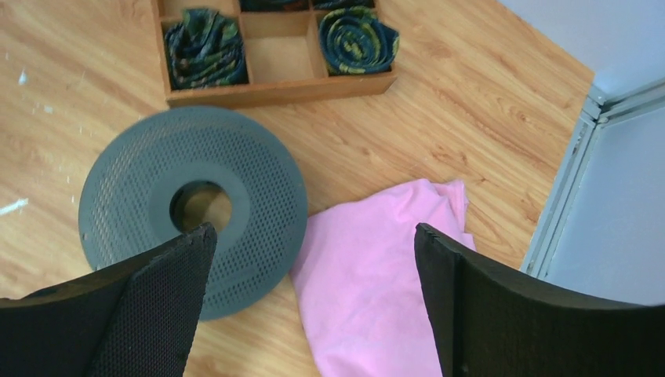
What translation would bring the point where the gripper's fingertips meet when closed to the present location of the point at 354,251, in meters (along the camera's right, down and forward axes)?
(0.033, 0.053, 0.225)

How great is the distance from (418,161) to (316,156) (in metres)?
0.14

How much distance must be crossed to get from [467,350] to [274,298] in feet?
1.02

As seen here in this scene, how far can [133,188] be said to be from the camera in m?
0.30

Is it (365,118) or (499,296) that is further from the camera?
(365,118)

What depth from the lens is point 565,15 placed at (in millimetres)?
493

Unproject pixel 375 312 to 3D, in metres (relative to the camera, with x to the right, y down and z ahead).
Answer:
(0.050, 0.139, 0.371)

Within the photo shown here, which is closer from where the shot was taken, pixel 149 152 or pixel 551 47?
pixel 149 152

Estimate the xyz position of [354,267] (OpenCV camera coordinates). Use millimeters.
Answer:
(27, 89, 371)

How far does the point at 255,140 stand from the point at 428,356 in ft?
0.99

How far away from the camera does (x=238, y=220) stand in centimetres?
31.7

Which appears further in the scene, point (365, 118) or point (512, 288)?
point (365, 118)

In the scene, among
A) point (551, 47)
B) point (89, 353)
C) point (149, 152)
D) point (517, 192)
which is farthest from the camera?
point (551, 47)

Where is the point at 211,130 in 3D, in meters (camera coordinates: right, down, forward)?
(-0.114, -0.054, 0.324)

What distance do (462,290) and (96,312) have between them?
0.09 metres

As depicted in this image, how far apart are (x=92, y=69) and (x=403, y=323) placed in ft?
1.47

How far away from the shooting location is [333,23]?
0.39m

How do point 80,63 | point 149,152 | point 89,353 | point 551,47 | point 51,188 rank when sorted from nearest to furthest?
point 89,353 < point 149,152 < point 51,188 < point 80,63 < point 551,47

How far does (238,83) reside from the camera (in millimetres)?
369

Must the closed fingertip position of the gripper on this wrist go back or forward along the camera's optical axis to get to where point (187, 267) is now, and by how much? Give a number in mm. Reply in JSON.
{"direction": "back", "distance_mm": 32}

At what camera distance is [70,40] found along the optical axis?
1.223ft

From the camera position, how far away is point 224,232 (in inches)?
12.34

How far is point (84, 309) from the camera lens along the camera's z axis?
2.68 inches

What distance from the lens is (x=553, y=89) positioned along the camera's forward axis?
20.34 inches

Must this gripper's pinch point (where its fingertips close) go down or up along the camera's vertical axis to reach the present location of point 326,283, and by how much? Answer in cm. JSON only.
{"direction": "down", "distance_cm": 8.4}

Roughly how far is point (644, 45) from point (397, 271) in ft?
1.58

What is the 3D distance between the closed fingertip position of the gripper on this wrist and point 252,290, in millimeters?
192
